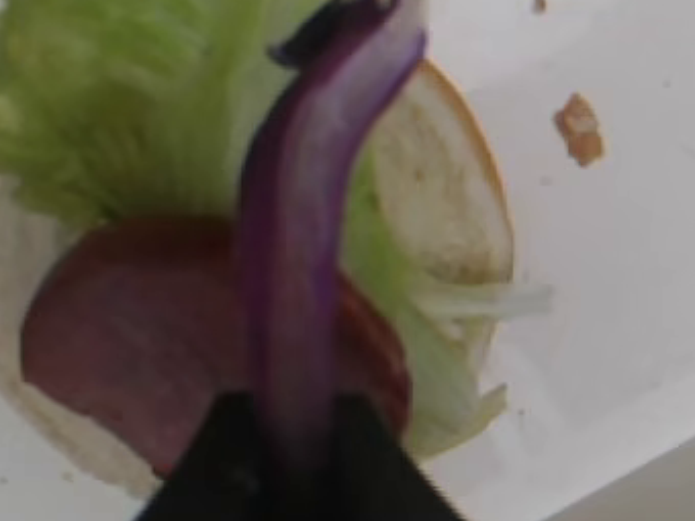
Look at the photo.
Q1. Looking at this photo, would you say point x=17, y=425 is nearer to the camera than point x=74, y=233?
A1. nope

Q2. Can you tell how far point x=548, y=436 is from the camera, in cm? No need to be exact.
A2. Along the camera's viewing axis, point x=548, y=436 is 21 cm out.

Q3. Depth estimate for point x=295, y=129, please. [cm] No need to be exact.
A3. The distance from the camera to point x=295, y=129 is 11 cm.

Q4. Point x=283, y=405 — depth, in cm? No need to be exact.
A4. Along the camera's viewing axis, point x=283, y=405 is 11 cm out.

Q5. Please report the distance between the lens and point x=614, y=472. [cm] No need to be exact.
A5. From where the picture was taken, point x=614, y=472 is about 22 cm away.

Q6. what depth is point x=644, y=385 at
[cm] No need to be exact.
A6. Measured from the camera, point x=644, y=385 is 21 cm away.

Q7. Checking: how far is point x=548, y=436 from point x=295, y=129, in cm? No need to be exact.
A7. From point x=548, y=436 to point x=295, y=129 it is 13 cm.

